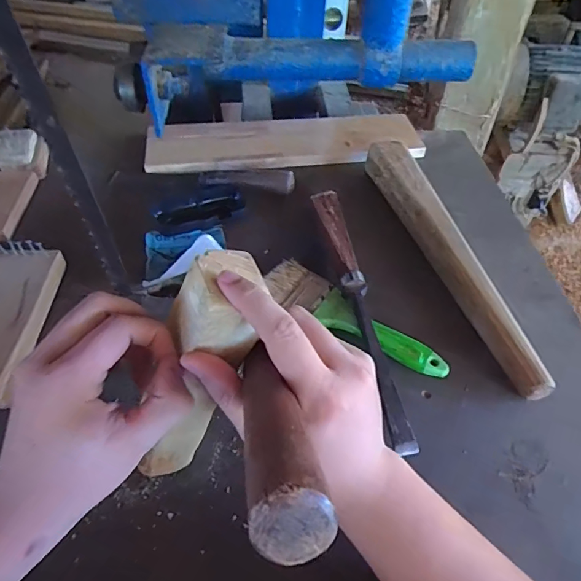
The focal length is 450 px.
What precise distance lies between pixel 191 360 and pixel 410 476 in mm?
154

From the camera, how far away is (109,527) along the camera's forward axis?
0.32 metres

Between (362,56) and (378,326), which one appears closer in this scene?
(362,56)

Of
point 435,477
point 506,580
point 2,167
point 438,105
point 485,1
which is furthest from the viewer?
point 438,105

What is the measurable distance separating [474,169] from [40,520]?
60.2 centimetres

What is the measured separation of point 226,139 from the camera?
0.66 metres

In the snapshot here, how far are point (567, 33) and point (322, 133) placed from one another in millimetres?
1105

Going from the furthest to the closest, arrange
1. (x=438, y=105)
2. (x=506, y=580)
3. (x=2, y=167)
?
1. (x=438, y=105)
2. (x=2, y=167)
3. (x=506, y=580)

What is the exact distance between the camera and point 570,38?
132.7 cm

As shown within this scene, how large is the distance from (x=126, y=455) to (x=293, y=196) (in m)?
0.38

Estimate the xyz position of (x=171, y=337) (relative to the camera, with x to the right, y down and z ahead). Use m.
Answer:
(-0.071, 0.028, 0.268)

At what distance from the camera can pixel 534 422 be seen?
0.39 metres

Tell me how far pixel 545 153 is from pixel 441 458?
1199mm

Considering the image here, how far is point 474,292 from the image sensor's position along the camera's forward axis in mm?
442

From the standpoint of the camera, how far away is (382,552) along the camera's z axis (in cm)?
25.4

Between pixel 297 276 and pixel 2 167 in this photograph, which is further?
pixel 2 167

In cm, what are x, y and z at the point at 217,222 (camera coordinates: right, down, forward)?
(-8.5, -7.9, 52.2)

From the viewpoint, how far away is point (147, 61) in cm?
27.1

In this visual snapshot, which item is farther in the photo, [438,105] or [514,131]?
[514,131]

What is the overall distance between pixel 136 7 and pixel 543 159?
128.3 centimetres

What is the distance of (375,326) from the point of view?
419 mm

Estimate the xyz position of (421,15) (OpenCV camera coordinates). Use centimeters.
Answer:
(68.1, -143.0, 232.9)

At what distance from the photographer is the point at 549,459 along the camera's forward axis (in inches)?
14.41
